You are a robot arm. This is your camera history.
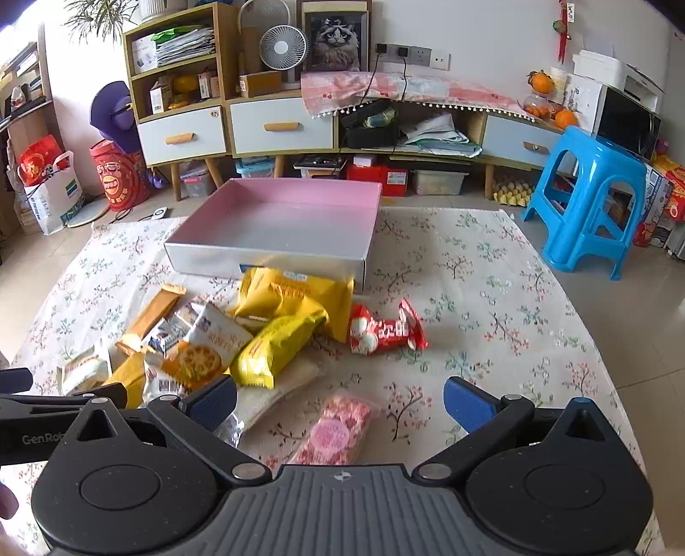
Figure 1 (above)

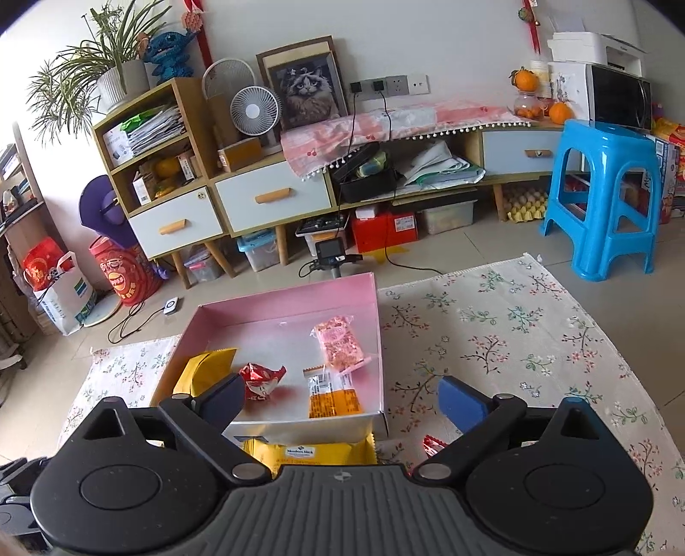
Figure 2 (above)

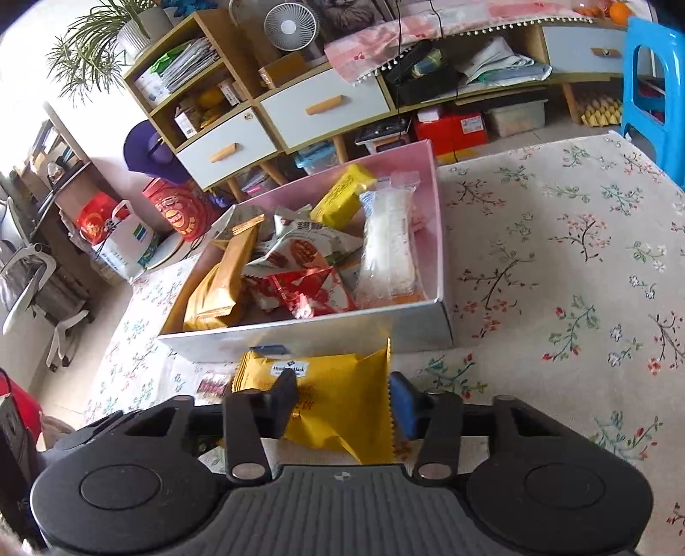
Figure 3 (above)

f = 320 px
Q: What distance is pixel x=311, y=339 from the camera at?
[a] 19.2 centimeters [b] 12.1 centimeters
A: a
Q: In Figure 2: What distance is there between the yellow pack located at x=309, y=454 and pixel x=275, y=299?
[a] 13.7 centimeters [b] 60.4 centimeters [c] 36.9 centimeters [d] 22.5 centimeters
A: d
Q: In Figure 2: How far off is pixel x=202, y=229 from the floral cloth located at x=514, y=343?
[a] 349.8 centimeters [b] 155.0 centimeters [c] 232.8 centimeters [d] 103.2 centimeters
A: d
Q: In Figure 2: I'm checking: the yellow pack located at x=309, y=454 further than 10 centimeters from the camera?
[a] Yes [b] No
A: a
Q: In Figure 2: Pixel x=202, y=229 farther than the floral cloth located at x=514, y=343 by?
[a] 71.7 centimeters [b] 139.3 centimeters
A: a
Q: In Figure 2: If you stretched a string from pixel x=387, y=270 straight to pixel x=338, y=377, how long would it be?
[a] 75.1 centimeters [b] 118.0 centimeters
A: a
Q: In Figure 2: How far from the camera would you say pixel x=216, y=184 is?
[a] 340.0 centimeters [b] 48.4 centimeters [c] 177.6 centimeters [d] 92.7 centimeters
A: d
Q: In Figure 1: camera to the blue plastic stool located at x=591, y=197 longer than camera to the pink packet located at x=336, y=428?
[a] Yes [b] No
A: a
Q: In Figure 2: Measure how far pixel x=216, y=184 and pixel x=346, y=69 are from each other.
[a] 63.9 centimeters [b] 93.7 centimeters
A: a
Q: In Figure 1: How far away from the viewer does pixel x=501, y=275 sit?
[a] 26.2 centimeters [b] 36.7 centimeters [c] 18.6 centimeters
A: b
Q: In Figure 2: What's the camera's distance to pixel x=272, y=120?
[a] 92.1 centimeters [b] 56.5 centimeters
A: a
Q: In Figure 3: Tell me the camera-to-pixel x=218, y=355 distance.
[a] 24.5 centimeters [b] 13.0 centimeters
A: a
